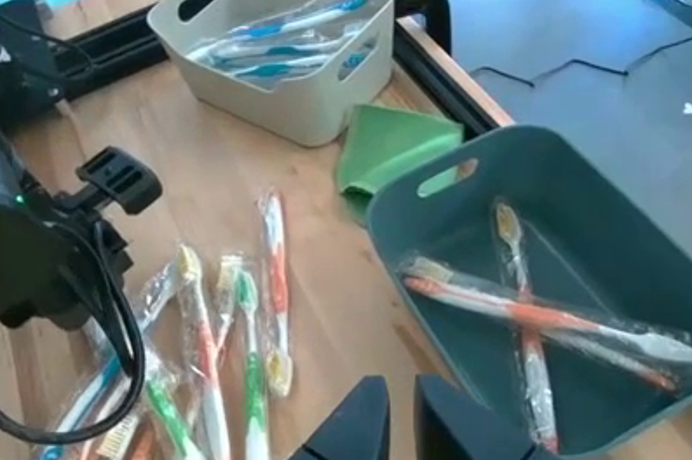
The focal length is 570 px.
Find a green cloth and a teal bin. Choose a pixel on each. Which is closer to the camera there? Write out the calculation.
Green cloth: pixel (396, 138), depth ≈ 47.2 cm
Teal bin: pixel (609, 265), depth ≈ 36.5 cm
Depths: 36.5 < 47.2
Answer: teal bin
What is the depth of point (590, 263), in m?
0.382
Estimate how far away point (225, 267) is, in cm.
43.3
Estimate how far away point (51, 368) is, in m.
0.420
